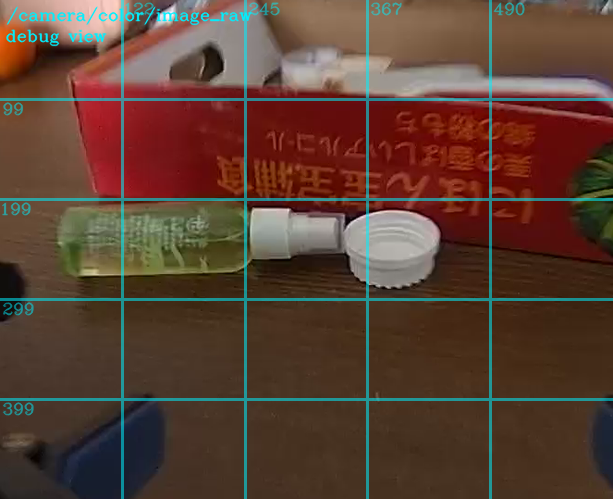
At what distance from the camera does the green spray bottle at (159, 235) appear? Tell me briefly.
Approximately 290 mm.
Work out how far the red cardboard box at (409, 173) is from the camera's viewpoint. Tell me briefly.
297 mm, roughly.
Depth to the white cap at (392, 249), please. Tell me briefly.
Its depth is about 279 mm.
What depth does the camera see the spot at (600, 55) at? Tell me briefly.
Maybe 437 mm.
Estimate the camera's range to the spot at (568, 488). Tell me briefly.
Looks like 189 mm.
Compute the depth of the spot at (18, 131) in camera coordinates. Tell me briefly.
About 487 mm.
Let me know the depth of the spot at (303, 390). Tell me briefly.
It's about 239 mm away.
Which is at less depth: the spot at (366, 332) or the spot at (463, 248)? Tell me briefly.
The spot at (366, 332) sits closer.
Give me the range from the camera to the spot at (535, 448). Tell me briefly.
The spot at (535, 448) sits about 205 mm away.
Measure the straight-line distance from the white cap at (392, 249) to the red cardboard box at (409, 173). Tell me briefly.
Straight line: 38 mm.
